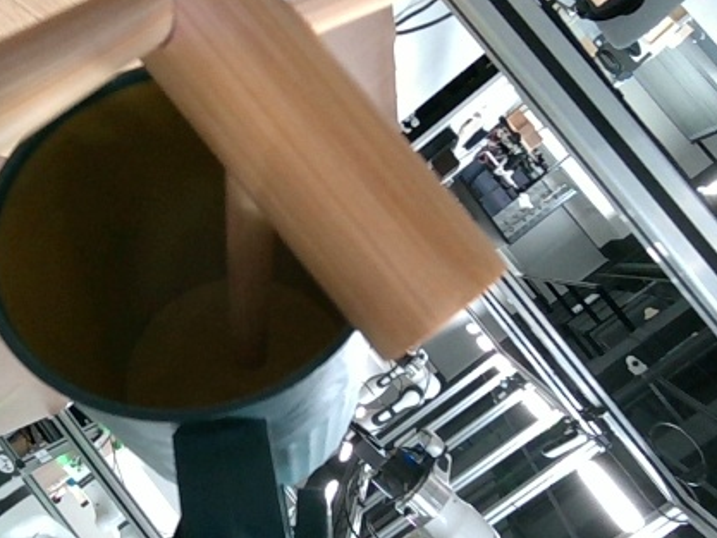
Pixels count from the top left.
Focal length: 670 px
Depth order question: does the cup seen at (90, 239) come after the point at (674, 483) going away from the camera? Answer yes or no.
no
How far into the scene is the thick pole seen at (260, 103), counting from the camera?
96 mm
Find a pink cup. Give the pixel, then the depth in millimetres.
can't see any pink cup
